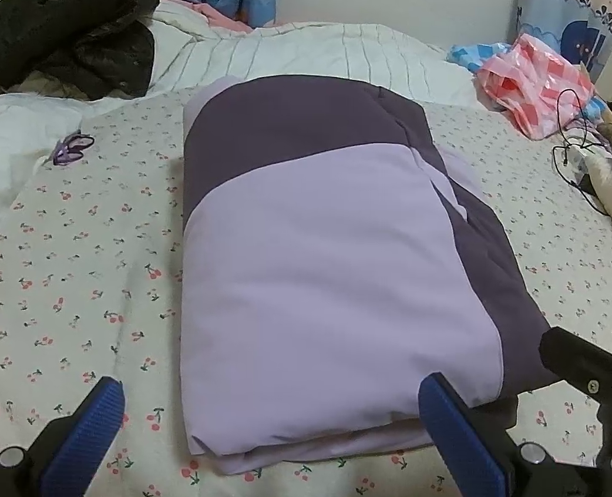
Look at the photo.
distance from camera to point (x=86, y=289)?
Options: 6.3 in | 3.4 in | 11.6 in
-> 11.6 in
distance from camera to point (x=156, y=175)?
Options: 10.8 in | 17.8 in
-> 17.8 in
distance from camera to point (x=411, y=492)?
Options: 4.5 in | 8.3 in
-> 8.3 in
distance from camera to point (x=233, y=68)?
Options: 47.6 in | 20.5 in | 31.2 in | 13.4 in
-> 31.2 in
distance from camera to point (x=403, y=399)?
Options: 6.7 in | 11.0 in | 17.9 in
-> 6.7 in
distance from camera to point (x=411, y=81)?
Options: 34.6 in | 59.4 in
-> 34.6 in
